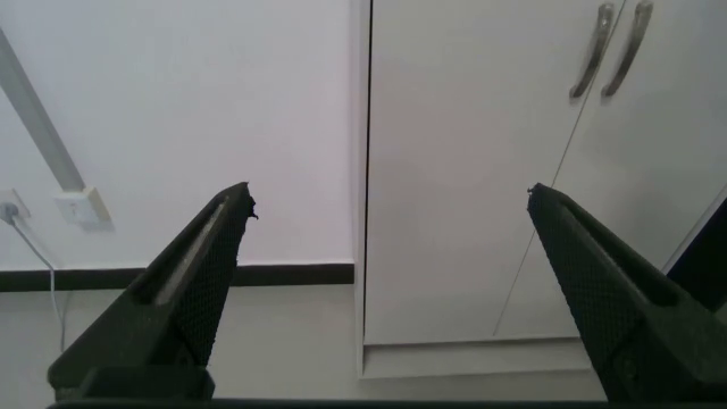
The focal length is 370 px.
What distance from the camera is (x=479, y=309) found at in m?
0.610

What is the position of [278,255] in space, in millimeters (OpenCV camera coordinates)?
(-180, 103, 836)

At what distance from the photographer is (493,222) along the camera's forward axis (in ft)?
1.604

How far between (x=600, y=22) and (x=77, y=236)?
3.135 ft

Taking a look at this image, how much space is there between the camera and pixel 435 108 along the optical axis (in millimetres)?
383

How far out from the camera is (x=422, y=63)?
1.160 ft

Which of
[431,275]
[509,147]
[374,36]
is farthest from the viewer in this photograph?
[431,275]

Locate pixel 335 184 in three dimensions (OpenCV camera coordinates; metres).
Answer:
(-0.045, -0.050, 0.735)

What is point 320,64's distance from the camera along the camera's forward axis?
0.602 m

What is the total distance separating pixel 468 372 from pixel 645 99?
0.586 metres

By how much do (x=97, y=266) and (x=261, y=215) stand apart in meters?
0.403

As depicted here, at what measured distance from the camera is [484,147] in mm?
417

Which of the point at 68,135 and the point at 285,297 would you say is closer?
the point at 68,135

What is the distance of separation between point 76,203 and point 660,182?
3.141 ft

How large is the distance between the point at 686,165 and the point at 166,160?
31.75 inches

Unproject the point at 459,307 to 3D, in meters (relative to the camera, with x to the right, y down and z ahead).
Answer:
(0.167, 0.161, 0.602)

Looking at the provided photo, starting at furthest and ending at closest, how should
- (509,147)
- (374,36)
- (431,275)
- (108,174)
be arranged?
(108,174) > (431,275) > (509,147) > (374,36)

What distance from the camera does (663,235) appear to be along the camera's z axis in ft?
1.713

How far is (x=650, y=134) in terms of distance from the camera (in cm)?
42.1

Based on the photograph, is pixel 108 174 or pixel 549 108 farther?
pixel 108 174

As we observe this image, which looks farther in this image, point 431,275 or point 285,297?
point 285,297

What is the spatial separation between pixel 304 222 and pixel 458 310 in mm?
362

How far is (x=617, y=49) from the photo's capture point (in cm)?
36.0
